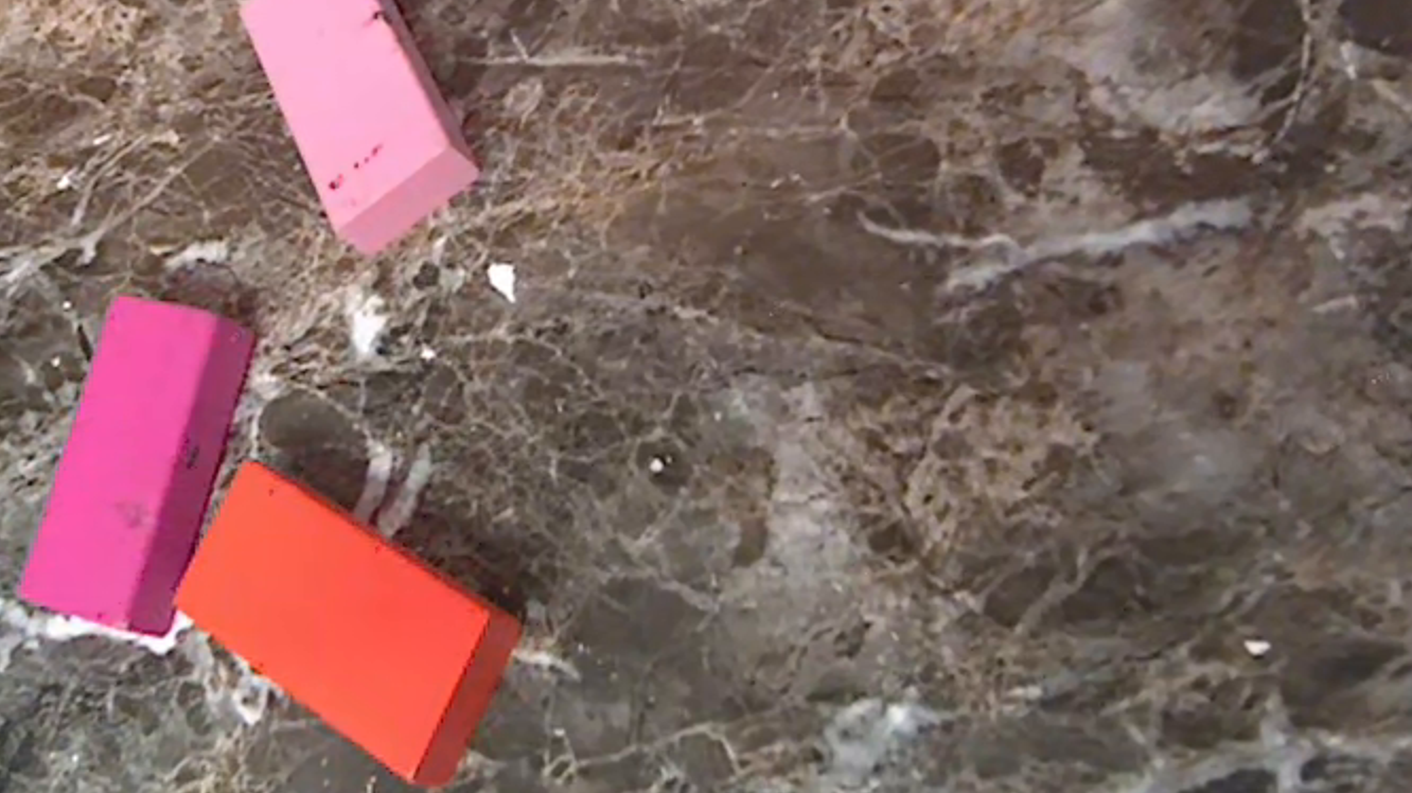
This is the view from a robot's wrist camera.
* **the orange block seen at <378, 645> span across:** 0.030 meters
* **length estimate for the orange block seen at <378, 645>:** 0.062 meters
